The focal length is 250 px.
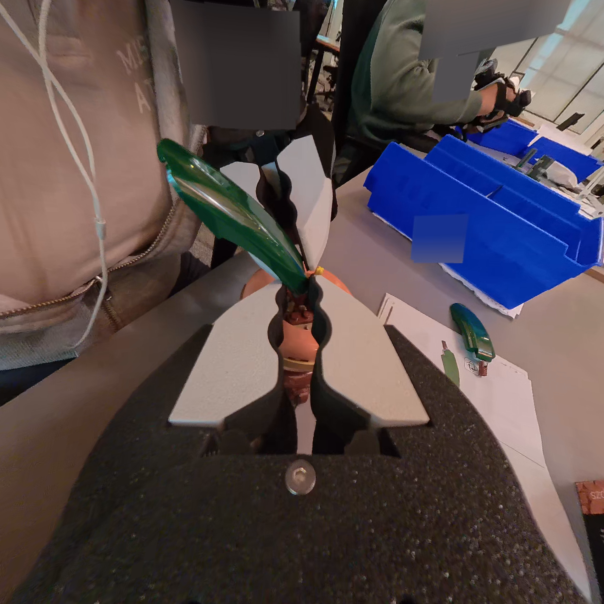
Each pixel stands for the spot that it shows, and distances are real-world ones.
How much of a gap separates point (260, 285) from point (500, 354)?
0.296 metres

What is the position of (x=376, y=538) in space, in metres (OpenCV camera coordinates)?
(0.012, 0.039, 0.042)

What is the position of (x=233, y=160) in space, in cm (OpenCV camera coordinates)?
(-4.6, -9.6, 17.2)

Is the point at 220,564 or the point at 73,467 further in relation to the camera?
the point at 73,467

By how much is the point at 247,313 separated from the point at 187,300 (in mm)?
148

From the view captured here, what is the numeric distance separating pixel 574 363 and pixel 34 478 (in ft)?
1.698

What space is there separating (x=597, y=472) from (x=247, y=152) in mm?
399

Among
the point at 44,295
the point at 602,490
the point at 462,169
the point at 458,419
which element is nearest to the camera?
the point at 458,419

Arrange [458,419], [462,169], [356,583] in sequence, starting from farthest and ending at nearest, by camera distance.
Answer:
[462,169] > [458,419] > [356,583]

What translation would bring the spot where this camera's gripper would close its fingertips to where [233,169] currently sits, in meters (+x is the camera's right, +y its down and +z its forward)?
(-0.044, -0.077, 0.024)

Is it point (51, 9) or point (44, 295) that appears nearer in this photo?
point (51, 9)

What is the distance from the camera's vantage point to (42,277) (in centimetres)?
17.0

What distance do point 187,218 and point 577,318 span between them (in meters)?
0.564

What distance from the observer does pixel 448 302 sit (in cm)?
32.8

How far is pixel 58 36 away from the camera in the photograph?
0.129m

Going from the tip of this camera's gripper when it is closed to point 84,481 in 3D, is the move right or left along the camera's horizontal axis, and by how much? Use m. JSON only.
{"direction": "left", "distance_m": 0.043}

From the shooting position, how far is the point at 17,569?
4.43 inches

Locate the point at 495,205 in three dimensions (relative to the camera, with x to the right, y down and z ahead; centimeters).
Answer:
(22.8, -11.3, 29.8)

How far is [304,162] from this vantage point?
0.157 meters

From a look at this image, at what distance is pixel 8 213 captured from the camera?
0.458ft

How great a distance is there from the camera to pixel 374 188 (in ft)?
1.320

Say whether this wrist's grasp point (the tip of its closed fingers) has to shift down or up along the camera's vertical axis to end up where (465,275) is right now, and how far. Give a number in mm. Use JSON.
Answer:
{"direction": "up", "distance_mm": 28}

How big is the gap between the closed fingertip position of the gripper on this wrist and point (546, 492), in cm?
25.3

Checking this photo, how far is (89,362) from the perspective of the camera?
0.566 ft

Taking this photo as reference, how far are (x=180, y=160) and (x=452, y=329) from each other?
1.030 ft

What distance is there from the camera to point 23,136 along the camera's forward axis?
133 millimetres

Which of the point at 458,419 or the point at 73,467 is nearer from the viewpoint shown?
the point at 458,419
